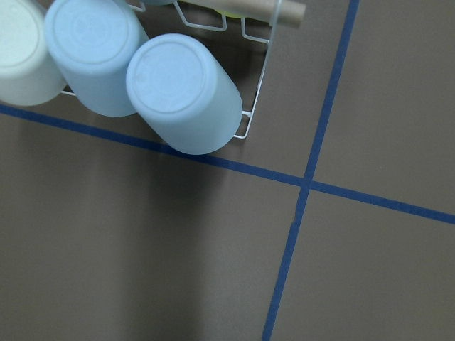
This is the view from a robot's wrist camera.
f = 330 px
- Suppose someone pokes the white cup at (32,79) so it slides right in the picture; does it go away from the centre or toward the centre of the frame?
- Toward the centre.
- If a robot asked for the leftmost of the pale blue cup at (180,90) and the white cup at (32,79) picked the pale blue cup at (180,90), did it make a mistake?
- Yes.
